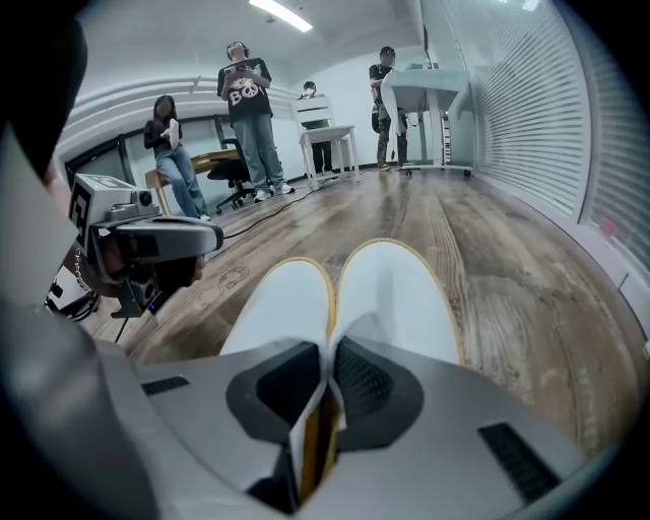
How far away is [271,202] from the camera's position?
0.984m

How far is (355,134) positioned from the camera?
8.507 feet

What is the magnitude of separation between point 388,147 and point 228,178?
2804 millimetres

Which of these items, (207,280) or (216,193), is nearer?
(207,280)

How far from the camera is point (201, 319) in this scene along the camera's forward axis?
6.69 inches

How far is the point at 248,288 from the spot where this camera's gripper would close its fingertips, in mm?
160

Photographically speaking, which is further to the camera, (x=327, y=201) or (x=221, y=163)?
(x=221, y=163)

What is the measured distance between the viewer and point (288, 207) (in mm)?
684

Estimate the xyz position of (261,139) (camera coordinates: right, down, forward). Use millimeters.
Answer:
(-604, -1051, 1051)

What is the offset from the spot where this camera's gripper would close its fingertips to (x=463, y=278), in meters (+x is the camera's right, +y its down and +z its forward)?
(0.166, -0.032, 0.043)

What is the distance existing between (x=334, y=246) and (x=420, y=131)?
6.993 ft

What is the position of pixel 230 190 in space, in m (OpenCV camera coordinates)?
(-1.925, -1.343, 2.447)

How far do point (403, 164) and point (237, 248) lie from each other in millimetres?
2222

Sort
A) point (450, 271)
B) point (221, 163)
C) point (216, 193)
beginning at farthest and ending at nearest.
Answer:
point (216, 193) → point (221, 163) → point (450, 271)

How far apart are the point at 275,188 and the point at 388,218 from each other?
1347 mm

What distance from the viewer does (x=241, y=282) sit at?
23.0 cm

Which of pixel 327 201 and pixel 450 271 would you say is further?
pixel 327 201

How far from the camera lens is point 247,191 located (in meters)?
1.462

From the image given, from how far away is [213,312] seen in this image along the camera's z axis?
7.04 inches

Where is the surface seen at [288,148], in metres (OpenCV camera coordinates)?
(-0.996, -2.636, 3.054)

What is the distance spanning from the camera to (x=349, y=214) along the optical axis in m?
0.417

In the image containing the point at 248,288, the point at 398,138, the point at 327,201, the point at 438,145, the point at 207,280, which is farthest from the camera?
the point at 398,138

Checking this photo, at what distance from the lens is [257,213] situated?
0.738 metres

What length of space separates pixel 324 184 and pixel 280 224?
1024mm

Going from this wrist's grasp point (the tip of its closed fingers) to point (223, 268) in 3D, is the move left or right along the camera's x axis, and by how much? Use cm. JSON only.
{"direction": "left", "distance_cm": 22.1}

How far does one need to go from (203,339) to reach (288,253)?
195mm
